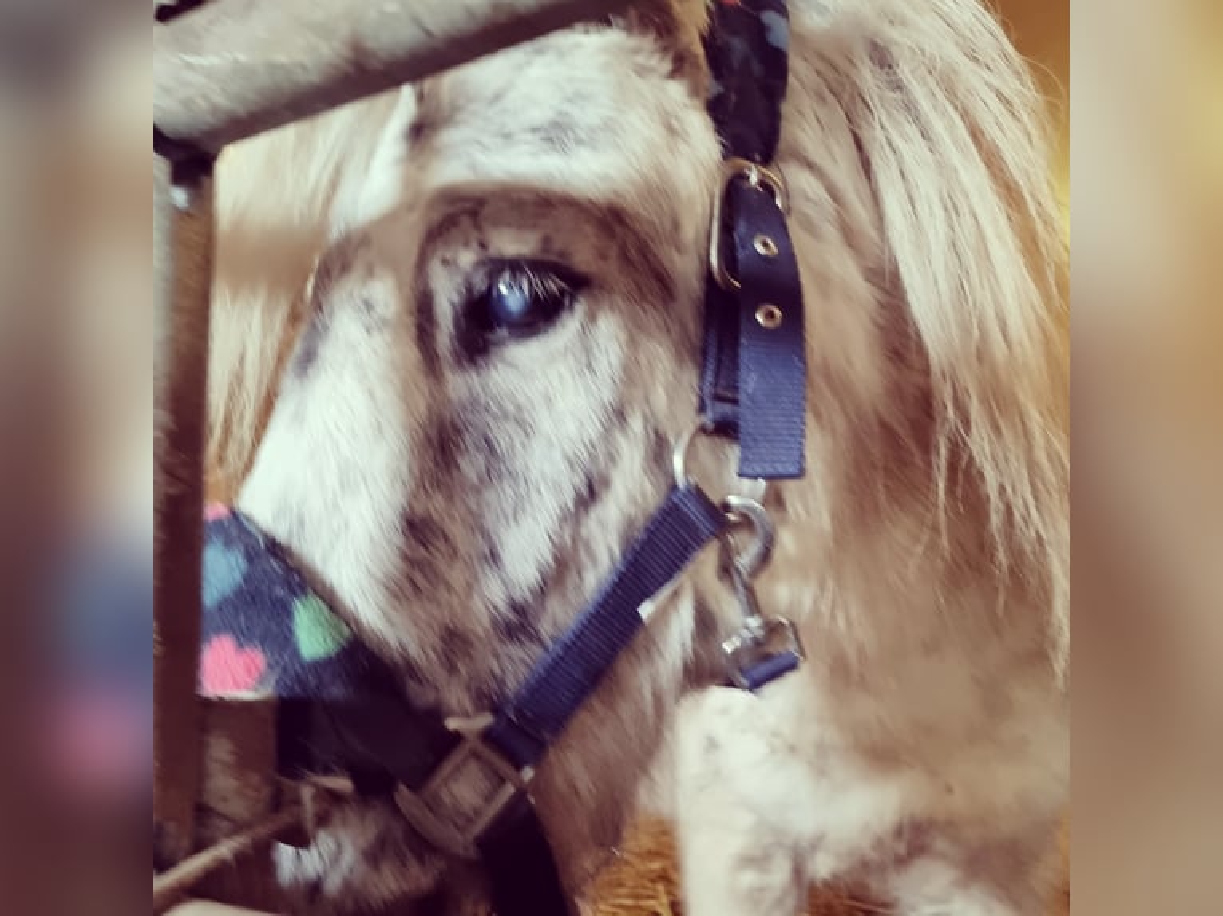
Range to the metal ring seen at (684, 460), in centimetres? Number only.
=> 42.2
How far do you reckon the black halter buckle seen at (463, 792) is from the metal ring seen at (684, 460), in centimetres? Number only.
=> 12.4
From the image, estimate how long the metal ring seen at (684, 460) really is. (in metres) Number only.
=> 0.033
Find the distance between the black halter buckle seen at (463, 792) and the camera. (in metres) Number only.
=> 0.411
